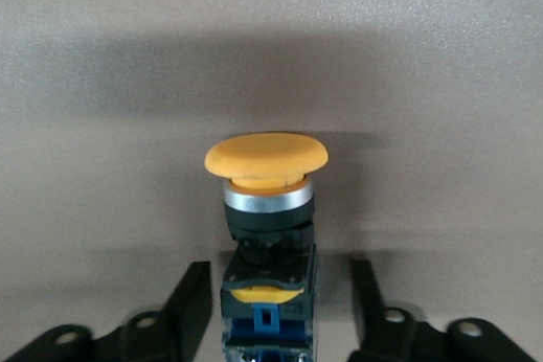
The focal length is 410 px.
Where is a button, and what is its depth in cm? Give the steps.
Location: (268, 182)
Edge pixels: (204, 163), (326, 163)
Span in pixels = 326 - 204 = 122 px
Physical span ≈ 4.0 cm
Depth = focal length · physical span / span in pixels = 410 · 4.0 / 122 = 13.4 cm
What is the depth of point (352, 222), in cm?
15.1
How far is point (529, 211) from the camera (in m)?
0.146
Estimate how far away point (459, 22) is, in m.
0.133
